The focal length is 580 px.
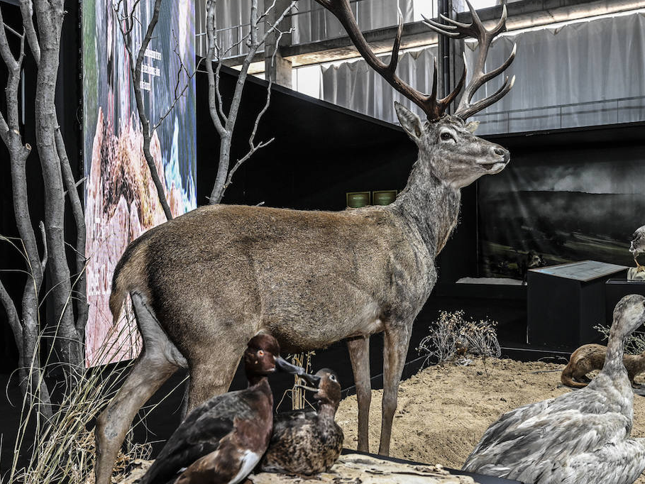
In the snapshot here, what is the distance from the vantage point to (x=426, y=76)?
478 inches

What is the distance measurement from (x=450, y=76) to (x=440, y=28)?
8789mm

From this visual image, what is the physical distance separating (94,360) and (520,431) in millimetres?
1378

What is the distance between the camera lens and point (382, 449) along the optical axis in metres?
2.09

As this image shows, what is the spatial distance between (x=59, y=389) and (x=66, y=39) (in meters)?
2.32

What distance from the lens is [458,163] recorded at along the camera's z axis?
2.06m

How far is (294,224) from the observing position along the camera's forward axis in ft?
5.55

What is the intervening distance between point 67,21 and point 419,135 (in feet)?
9.89

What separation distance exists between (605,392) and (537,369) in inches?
132

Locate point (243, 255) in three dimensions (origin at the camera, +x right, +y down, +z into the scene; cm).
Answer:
(-20, 3, 154)

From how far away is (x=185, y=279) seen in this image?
145 centimetres

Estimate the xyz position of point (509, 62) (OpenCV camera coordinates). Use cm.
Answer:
(79, -76, 243)

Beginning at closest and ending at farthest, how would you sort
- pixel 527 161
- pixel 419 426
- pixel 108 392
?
pixel 108 392 → pixel 419 426 → pixel 527 161

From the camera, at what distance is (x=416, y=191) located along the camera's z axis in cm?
212

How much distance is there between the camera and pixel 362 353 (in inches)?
80.4

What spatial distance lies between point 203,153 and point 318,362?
4.86 metres

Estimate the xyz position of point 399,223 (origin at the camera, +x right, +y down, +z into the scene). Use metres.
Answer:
(0.27, -0.06, 2.03)

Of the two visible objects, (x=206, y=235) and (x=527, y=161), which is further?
(x=527, y=161)

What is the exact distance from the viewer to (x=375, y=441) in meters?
3.23

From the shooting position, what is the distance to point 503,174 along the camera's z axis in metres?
11.3

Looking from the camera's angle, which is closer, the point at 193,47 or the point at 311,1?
the point at 193,47

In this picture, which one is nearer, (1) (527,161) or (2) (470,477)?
(2) (470,477)

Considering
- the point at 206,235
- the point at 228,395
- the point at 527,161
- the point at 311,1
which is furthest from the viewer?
the point at 311,1
